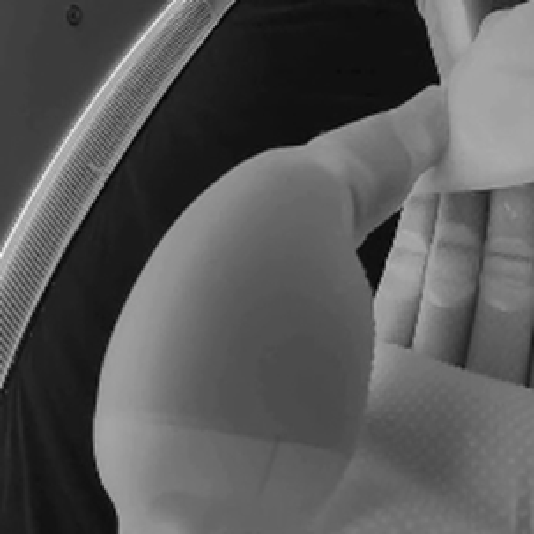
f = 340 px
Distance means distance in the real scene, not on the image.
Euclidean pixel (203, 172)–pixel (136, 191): 0.310 m
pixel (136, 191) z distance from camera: 1.153 m
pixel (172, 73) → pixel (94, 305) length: 0.806 m
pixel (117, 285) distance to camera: 1.027 m
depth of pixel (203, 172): 1.004 m
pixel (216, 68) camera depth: 1.195 m
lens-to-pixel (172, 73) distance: 1.314 m
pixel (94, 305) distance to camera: 1.054 m
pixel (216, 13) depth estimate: 1.344 m
